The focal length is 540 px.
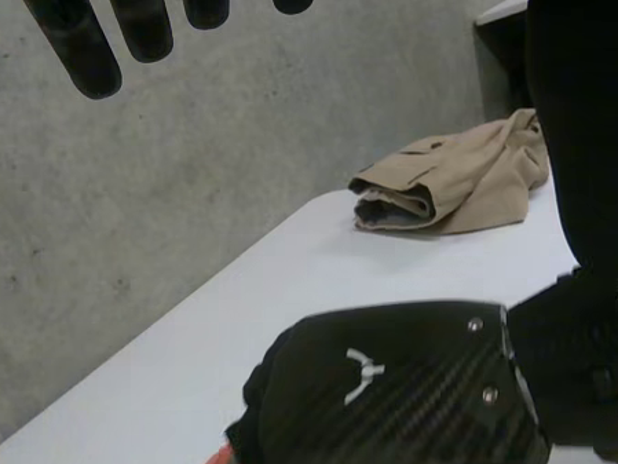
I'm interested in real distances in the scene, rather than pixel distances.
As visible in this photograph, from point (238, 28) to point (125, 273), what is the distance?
46.6 cm

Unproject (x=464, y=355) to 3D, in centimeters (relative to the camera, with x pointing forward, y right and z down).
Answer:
(19.4, 5.6, 4.4)

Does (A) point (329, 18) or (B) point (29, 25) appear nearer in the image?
(B) point (29, 25)

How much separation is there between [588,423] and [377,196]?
21.27 inches

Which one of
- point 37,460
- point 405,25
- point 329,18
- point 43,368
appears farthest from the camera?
point 405,25

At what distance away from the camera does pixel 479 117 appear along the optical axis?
165.7 centimetres

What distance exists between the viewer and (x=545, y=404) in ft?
0.626

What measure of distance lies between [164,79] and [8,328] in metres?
0.406

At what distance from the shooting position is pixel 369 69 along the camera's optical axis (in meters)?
1.215

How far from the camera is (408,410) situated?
18.5 cm

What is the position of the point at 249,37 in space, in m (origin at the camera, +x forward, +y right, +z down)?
(0.941, -0.104, -0.342)

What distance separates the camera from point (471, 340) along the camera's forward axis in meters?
0.198

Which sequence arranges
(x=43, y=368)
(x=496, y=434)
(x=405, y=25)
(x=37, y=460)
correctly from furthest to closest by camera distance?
(x=405, y=25) > (x=43, y=368) > (x=37, y=460) > (x=496, y=434)

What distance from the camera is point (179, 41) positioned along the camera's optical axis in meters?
0.825

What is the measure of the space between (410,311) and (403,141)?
1.143m

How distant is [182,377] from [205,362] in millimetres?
29

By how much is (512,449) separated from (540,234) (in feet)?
1.433

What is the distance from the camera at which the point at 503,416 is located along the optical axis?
17.8cm

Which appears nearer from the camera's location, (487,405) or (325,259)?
(487,405)

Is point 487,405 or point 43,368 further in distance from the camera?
point 43,368

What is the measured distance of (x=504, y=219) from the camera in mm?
599

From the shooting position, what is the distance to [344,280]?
25.50 inches

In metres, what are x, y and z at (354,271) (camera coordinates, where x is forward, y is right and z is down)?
(0.658, 0.055, 0.048)
